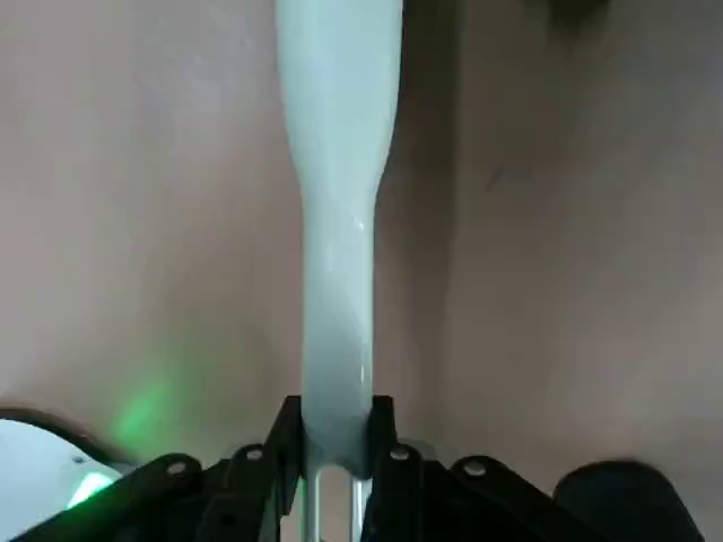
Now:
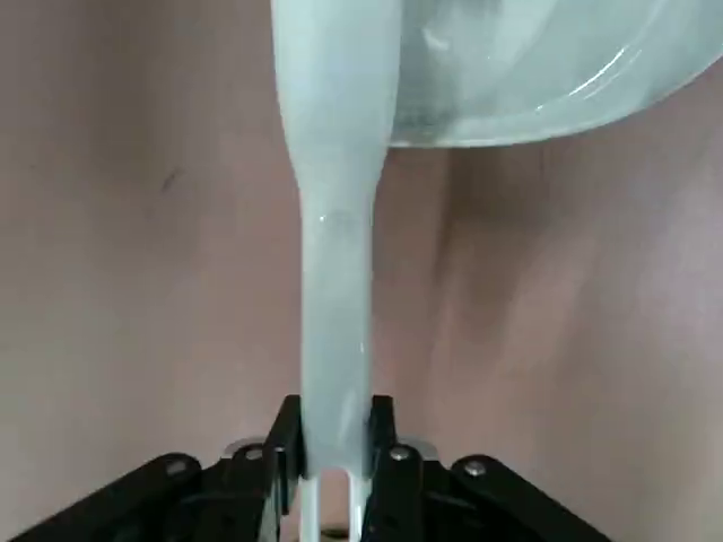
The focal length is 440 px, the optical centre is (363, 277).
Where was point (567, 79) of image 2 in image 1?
out of view
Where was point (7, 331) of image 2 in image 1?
hidden
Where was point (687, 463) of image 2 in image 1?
out of view
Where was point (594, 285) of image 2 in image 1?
out of view
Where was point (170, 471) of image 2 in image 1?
on the gripper
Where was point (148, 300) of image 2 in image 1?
[459, 291]
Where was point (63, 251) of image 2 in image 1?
[378, 254]
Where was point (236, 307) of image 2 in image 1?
[548, 291]
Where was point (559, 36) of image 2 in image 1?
out of view
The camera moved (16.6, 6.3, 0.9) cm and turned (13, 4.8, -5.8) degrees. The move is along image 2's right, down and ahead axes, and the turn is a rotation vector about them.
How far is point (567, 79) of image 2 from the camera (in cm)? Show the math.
Match in image 1: out of view, so can't triangulate
Estimated depth ≈ 17.7 cm
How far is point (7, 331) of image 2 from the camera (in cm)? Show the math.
Match in image 1: hidden, so can't triangulate
Estimated depth ≈ 28.0 cm
